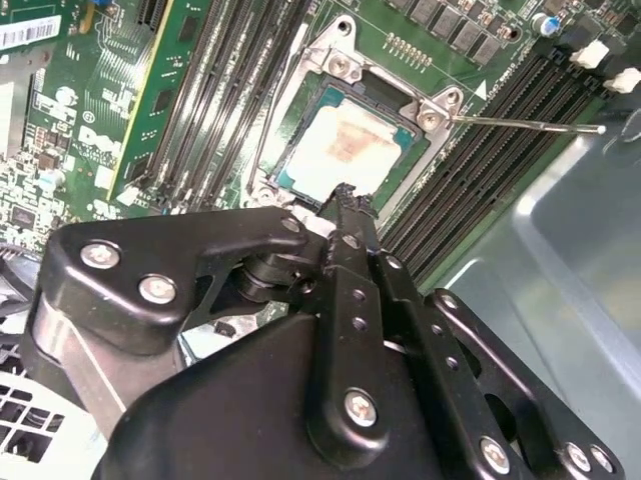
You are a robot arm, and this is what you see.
the surface at (271, 397)/the cpu at (346, 139) closer to camera: the surface at (271, 397)
closest to lens, the surface at (25, 48) or the surface at (245, 91): the surface at (25, 48)
range to the surface at (28, 140): 19 centimeters
